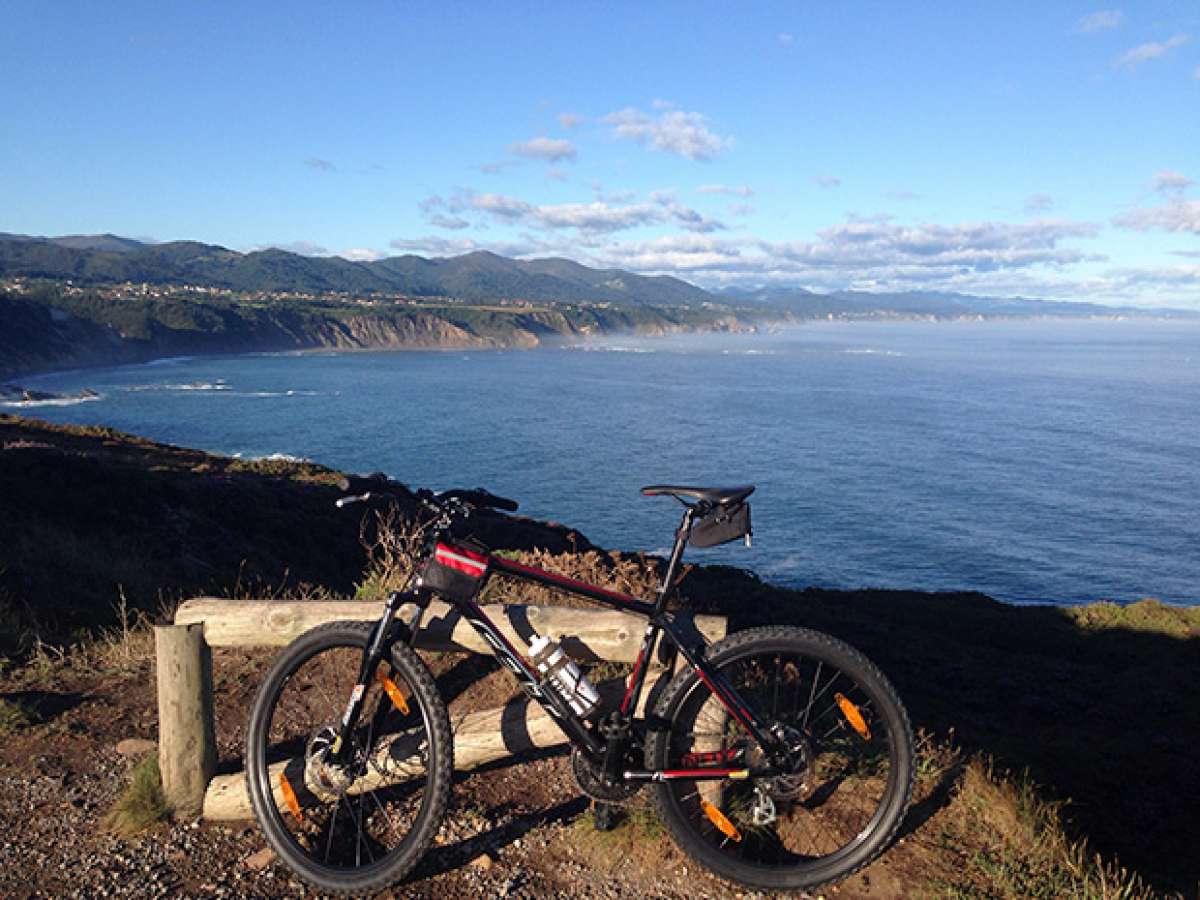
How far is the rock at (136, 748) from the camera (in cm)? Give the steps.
Endpoints: (115, 750), (156, 742)
Actual size ≈ 26.8 cm
Size in pixels = √((156 - 115)² + (750 - 742)²) = 42 px
Focal length ≈ 820 px
Depth = focal length × actual size / size in pixels = 820 × 26.8 / 42 = 523.2 cm
